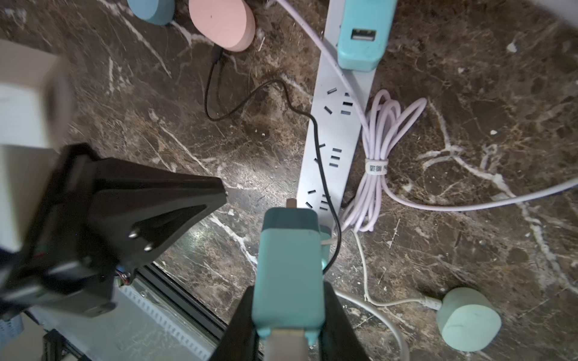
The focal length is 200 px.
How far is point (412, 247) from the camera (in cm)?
21.4
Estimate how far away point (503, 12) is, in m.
0.143
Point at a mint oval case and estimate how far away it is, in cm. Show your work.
Position in the image: (467, 319)
Edge pixels: (442, 338), (489, 301)
Apparent size = sqrt((489 - 442)^2 + (338 - 301)^2) = 60 px
Physical size: about 5.7 cm
Distance from the camera = focal length * physical size / apparent size = 200 * 5.7 / 60 = 19.0 cm
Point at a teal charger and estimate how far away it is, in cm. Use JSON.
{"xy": [289, 265], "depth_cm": 7.8}
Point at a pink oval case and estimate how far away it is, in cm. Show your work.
Position in the image: (222, 23)
Edge pixels: (194, 26), (256, 26)
Apparent size = 256 - 194 = 62 px
Physical size: about 5.5 cm
Distance from the camera = focal length * physical size / apparent size = 200 * 5.5 / 62 = 17.7 cm
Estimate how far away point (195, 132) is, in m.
0.246
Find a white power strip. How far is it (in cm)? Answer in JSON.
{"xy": [336, 131], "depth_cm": 17.3}
